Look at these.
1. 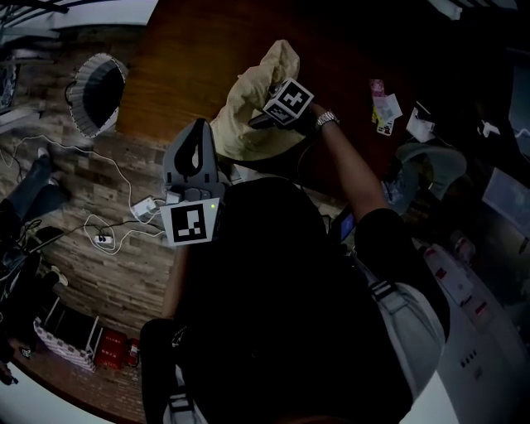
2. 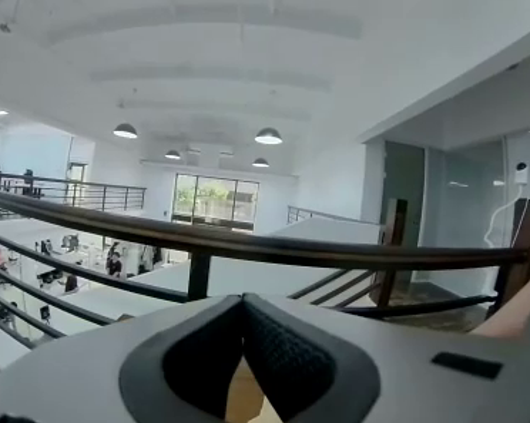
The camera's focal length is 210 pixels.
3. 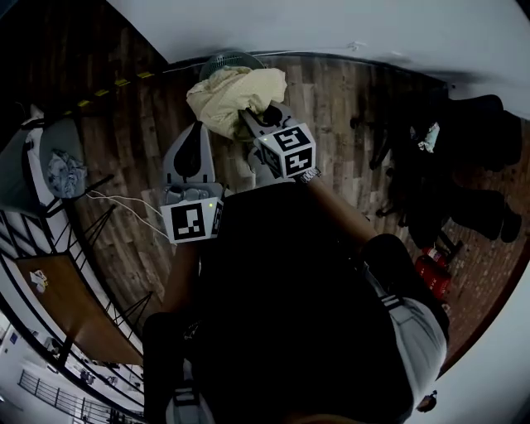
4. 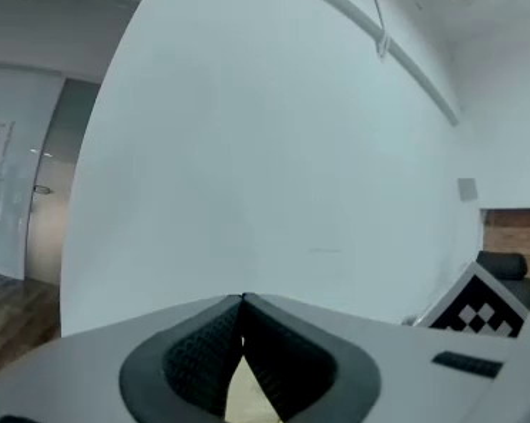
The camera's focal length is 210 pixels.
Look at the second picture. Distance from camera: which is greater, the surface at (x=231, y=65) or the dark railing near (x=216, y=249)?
surface at (x=231, y=65)

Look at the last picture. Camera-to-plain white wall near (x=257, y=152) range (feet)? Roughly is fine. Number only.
2

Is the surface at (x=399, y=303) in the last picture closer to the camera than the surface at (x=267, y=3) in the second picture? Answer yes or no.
Yes.

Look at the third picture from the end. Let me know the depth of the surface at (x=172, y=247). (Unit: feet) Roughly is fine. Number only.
2

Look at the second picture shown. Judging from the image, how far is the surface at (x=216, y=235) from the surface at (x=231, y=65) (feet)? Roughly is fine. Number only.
13

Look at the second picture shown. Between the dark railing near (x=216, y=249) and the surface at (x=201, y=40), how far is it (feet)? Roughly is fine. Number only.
12

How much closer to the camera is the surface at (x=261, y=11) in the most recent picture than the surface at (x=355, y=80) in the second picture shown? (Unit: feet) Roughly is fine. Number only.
7

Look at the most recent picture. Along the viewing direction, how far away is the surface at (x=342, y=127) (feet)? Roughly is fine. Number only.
2

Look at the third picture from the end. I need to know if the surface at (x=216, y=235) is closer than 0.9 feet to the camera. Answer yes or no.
No.

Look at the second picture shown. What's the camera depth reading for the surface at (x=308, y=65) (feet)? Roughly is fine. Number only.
11

